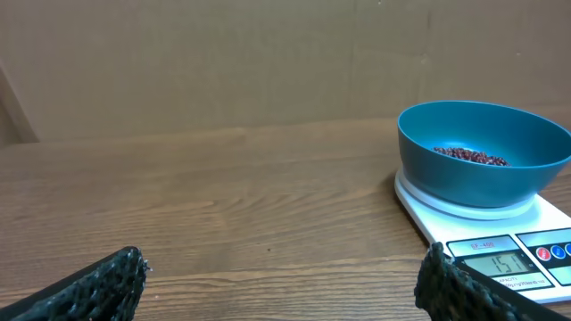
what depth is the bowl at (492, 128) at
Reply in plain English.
36.9 centimetres, roughly.
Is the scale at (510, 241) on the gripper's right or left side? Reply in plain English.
Right, as far as I can tell.
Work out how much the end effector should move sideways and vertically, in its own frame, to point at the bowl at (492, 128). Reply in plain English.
Aligning the claw with the bowl at (492, 128) in the tool frame takes 26.5 centimetres to the right and 5.3 centimetres down.
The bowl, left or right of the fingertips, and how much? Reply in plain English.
Maybe 26.5 centimetres to the right.
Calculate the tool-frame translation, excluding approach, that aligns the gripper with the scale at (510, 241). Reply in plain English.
It's 22.0 centimetres to the right and 12.2 centimetres down in the gripper's frame.
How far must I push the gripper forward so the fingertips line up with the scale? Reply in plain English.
14.8 centimetres ahead.
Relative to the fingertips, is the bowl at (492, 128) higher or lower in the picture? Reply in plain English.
In the picture, the bowl at (492, 128) appears higher than the fingertips.
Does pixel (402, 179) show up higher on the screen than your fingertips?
Yes.
